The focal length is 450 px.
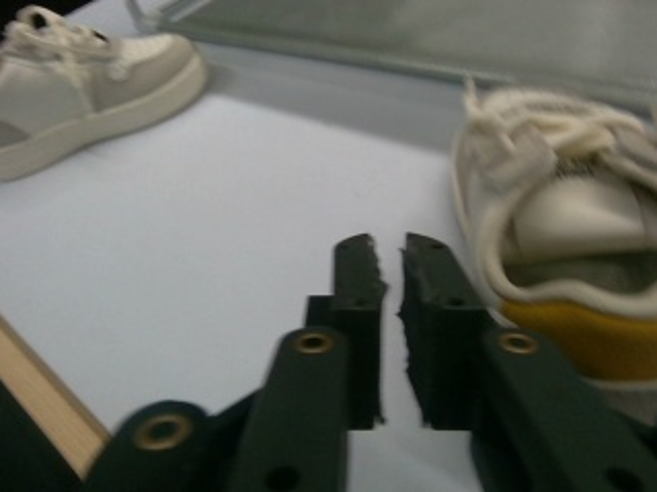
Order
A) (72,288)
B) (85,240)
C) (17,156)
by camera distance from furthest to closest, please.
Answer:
1. (17,156)
2. (85,240)
3. (72,288)

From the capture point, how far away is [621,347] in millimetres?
88

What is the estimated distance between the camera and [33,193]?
0.288 meters

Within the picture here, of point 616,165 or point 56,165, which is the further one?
point 56,165

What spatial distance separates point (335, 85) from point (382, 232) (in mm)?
138

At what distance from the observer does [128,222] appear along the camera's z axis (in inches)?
9.75

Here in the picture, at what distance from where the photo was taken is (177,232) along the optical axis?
0.766 feet

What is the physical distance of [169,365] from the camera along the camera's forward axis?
0.182 m

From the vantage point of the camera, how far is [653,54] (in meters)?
0.240

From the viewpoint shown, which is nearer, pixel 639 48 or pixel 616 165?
pixel 616 165

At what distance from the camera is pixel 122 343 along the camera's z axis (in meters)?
0.195

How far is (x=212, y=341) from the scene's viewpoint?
0.185m

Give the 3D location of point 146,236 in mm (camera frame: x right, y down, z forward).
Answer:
(-94, -5, 237)

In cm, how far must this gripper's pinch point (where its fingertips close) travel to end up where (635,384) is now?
5.7

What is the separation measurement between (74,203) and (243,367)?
0.552 feet

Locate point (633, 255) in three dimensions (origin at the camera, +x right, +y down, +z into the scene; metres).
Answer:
(0.086, 0.003, 0.120)

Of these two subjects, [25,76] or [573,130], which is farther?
[25,76]

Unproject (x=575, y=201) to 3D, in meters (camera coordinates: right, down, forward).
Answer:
(0.069, -0.012, 0.120)

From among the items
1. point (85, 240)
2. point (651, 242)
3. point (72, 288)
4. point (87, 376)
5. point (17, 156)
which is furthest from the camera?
point (17, 156)

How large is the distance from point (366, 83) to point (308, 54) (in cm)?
6.4

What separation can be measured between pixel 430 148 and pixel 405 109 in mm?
41

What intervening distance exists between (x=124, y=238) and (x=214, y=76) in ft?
0.530

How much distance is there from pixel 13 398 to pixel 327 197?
0.179 meters

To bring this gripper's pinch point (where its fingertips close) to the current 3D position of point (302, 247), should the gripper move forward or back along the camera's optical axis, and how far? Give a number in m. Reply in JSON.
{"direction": "forward", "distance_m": 0.096}

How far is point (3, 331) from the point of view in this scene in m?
0.238

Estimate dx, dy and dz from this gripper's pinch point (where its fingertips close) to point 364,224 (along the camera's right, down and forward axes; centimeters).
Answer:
(0.3, -1.6, 9.6)

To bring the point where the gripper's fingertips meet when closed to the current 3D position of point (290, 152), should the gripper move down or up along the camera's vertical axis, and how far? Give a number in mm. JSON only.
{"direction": "up", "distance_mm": 60}
